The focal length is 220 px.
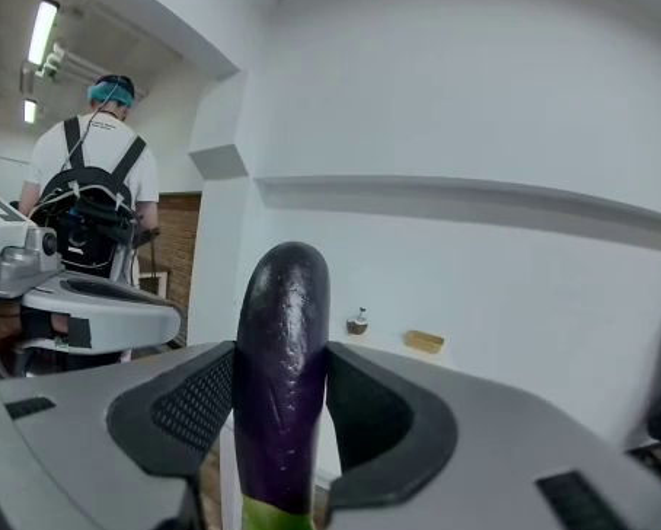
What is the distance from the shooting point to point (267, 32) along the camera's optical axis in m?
1.006

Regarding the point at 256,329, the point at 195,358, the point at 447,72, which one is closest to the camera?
the point at 195,358

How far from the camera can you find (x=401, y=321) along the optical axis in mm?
1093

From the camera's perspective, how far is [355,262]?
1148mm

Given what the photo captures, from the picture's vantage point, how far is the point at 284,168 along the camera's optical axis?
1.067 m

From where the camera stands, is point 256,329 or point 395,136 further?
point 395,136

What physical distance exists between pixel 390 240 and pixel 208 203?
1109 mm

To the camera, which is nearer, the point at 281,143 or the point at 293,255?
the point at 293,255

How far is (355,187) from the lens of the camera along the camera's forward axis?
3.668 feet

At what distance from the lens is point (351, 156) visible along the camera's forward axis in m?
0.964

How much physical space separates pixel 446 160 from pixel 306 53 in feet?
3.439

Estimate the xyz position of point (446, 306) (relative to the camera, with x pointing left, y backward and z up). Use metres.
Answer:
(-0.546, -1.024, -0.200)

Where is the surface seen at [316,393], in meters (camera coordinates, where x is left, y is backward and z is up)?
(0.005, -0.102, -0.063)

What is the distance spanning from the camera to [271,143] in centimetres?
108.4

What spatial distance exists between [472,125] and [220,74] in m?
1.434

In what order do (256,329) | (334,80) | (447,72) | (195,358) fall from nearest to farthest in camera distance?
1. (195,358)
2. (256,329)
3. (447,72)
4. (334,80)

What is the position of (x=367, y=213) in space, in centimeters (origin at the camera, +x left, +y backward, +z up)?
(-19.3, -111.1, 25.8)

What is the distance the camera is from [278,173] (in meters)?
1.078

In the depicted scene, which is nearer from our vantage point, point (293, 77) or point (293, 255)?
point (293, 255)

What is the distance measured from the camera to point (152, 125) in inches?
61.73

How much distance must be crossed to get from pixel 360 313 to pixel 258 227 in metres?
0.744

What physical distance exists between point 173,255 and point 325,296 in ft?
6.797

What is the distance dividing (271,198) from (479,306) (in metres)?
1.256
